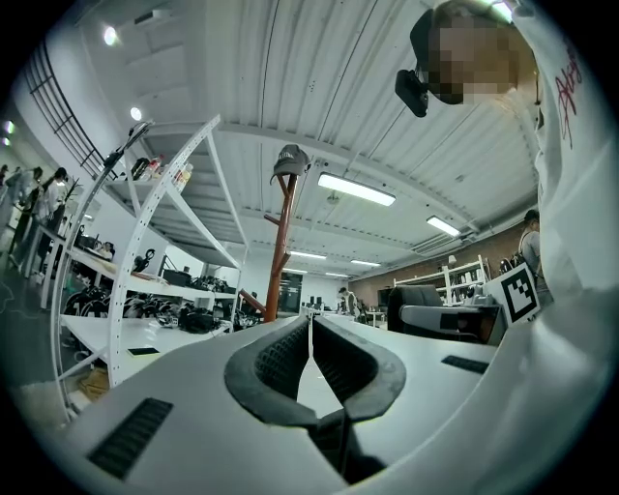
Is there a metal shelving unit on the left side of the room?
Yes, a white metal shelving unit stands on the left.
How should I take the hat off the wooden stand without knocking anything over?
Hold the stand steady and lift the hat gently straight up by its brim until it clears the top.
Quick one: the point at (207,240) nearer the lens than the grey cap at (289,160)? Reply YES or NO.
NO
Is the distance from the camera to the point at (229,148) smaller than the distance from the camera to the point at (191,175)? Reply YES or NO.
NO
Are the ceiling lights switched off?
No, several of the ceiling lights are glowing.
